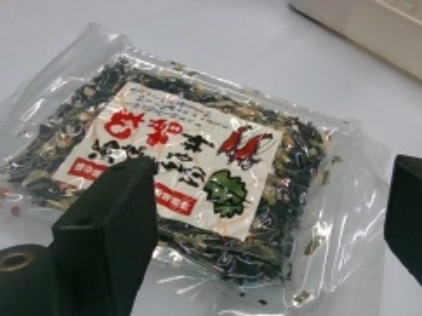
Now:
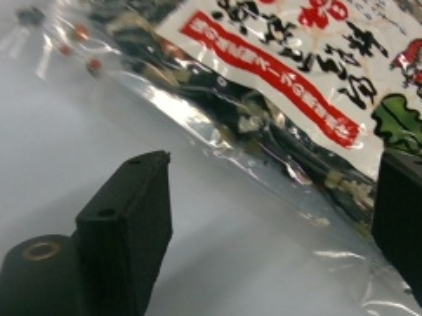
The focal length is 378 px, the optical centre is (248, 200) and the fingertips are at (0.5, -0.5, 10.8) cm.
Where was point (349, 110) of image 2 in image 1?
[188, 190]
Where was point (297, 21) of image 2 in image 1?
[146, 144]
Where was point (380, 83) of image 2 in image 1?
[208, 166]
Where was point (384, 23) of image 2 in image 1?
[211, 126]
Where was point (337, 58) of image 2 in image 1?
[175, 159]
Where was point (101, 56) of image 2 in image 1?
[19, 202]
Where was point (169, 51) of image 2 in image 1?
[62, 187]
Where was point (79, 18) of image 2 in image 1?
[2, 184]
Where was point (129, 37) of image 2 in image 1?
[36, 186]
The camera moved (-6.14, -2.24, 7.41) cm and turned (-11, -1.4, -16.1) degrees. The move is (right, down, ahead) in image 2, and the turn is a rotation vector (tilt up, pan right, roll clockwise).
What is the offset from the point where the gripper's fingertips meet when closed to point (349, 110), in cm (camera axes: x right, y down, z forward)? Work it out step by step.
Same point in image 1: (188, 190)
Lens distortion: small
With the camera's turn undone = (188, 190) rotated by (11, 1.4, 16.1) degrees = (211, 102)
Parallax in x = 211 - 349 = -138 px
Pixels from centre = 211 - 248 = -37 px
Depth = (focal length · move right - pixels from centre · move ahead) / parallax = (378 · (-6.14) - (-37) · 7.41) / (-138) = (-2320.92 - (-274.17)) / (-138) = -2046.75 / (-138) = 14.8 cm
Right of the camera = (x - centre x) · depth / focal length = (349 - 248) · 14.8 / 378 = 4.0 cm
Down from the camera = (y - centre y) · depth / focal length = (110 - 200) · 14.8 / 378 = -3.5 cm
Offset = (right, down, depth) - fingertips = (4.0, -3.5, 14.8) - (0.5, -0.5, 10.8) = (3.5, -3.0, 4.0) cm
Would the fingertips close on that exact spot? no
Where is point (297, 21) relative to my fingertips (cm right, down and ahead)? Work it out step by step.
Same point in image 1: (146, 144)
Lens distortion: small
With the camera's turn undone = (146, 144) rotated by (11, 1.4, 16.1) degrees = (181, 41)
Parallax in x = 181 - 297 = -116 px
Pixels from centre = 181 - 248 = -67 px
Depth = (focal length · move right - pixels from centre · move ahead) / parallax = (378 · (-6.14) - (-67) · 7.41) / (-116) = (-2320.92 - (-496.47)) / (-116) = -1824.45 / (-116) = 15.7 cm
Right of the camera = (x - centre x) · depth / focal length = (297 - 248) · 15.7 / 378 = 2.0 cm
Down from the camera = (y - centre y) · depth / focal length = (21 - 200) · 15.7 / 378 = -7.4 cm
Offset = (right, down, depth) - fingertips = (2.0, -7.4, 15.7) - (0.5, -0.5, 10.8) = (1.5, -6.9, 4.9) cm
Would the fingertips close on that exact spot? no
